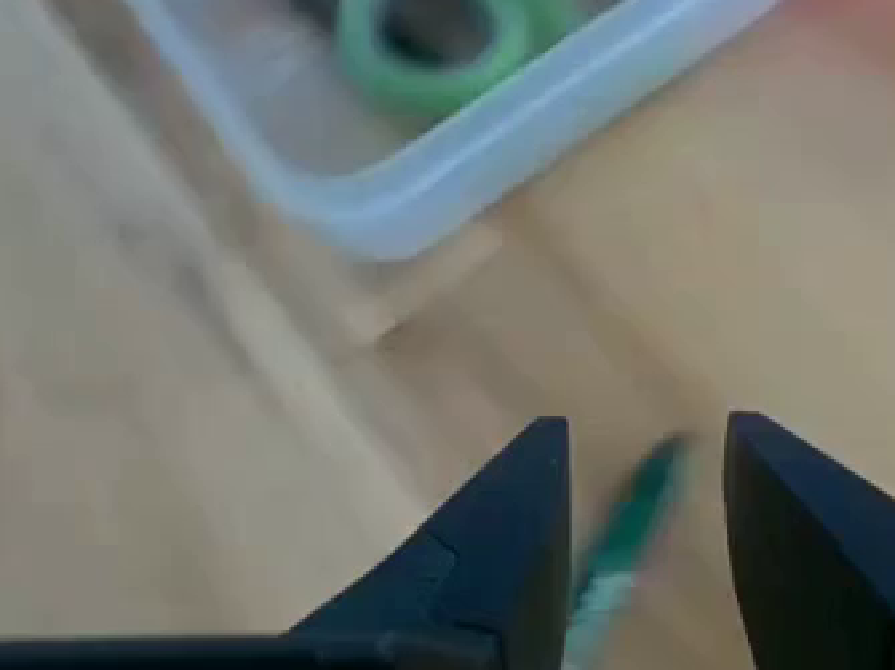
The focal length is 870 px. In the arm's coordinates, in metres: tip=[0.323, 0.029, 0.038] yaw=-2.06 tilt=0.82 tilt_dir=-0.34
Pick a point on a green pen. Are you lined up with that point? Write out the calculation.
Green pen: at (610, 553)
Where the gripper would land, going straight down: (666, 533)
Error right in the image ≈ -0.011 m
Error up in the image ≈ -0.003 m
Image right, in the arm's axes = (cos(yaw), sin(yaw)) = (cos(-2.06), sin(-2.06)) = (-0.470, -0.883)
Image up, in the arm's axes = (-sin(yaw), cos(yaw)) = (0.883, -0.470)
Move = error right × image right + error up × image up = -0.011 × (-0.470, -0.883) + (-0.003) × (0.883, -0.470) = (0.003, 0.011) m
Goal = tip + move = (0.323, 0.029) + (0.003, 0.011) = (0.326, 0.040) m
Length of the move = √(0.003² + 0.011²) = 0.011 m
Lined up (within 0.02 m)? 0.011 < 0.02, so yes
